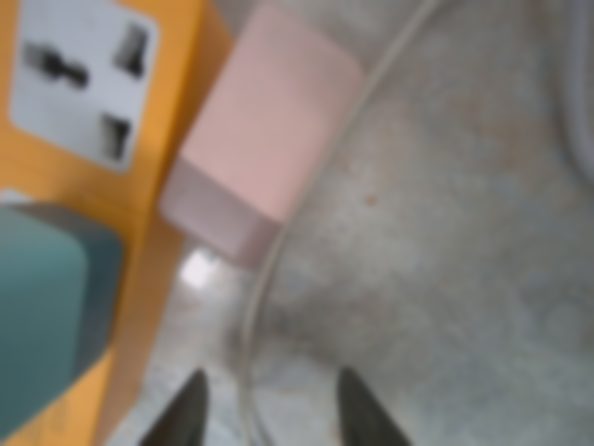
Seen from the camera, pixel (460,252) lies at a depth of 10 cm.
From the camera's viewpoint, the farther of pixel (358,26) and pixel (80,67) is pixel (358,26).
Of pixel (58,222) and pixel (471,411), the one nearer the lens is pixel (58,222).
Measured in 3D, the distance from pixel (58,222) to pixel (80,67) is 4 cm.
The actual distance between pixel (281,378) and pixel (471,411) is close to 8 cm.
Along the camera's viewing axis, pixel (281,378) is 10 cm out.
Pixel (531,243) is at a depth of 10 cm.
